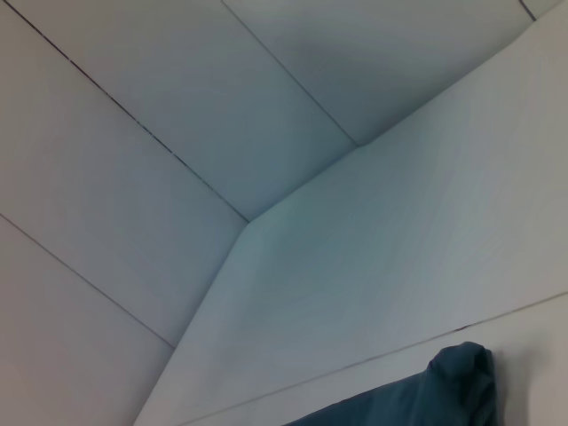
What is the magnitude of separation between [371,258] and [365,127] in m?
0.414

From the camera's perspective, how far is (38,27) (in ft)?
3.518

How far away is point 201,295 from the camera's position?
1147 mm

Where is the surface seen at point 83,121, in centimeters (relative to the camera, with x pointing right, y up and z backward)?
(-41.7, 19.2, -110.1)

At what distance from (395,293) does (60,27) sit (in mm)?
865

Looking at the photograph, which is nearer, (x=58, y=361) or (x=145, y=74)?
(x=58, y=361)

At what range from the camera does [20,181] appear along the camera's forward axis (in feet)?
3.214

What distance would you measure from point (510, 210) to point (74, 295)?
755 mm

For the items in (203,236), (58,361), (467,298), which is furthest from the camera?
(203,236)

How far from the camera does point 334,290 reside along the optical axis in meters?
0.720

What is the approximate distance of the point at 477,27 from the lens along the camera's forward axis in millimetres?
880

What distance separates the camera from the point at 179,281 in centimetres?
112.3

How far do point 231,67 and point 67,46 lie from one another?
34.2 centimetres

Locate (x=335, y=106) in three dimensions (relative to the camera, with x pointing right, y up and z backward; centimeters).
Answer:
(8.9, 20.9, -103.6)

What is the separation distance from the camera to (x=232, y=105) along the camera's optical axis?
3.586 ft

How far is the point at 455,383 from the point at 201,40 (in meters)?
0.812

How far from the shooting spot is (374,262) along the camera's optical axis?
69.3cm

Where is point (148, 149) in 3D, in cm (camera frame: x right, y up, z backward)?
(-30.7, 14.4, -117.9)

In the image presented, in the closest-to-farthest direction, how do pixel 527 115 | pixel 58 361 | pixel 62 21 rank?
pixel 527 115, pixel 58 361, pixel 62 21

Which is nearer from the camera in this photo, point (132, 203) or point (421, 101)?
point (421, 101)

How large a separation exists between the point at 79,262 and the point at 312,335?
0.529m

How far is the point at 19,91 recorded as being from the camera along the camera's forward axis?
3.390 feet

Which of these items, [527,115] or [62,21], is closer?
[527,115]
